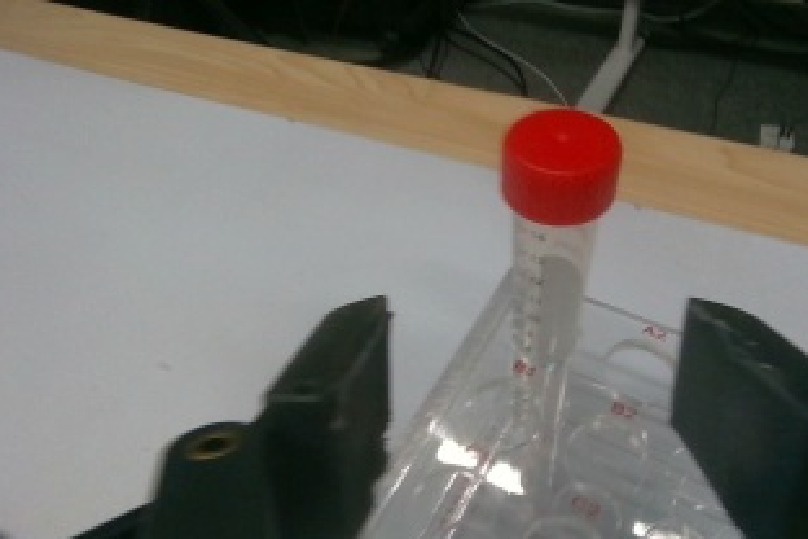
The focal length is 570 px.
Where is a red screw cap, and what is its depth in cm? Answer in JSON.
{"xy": [560, 149], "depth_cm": 9.4}
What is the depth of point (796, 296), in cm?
23.4
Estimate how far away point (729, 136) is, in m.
1.30
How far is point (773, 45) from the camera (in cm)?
155.6
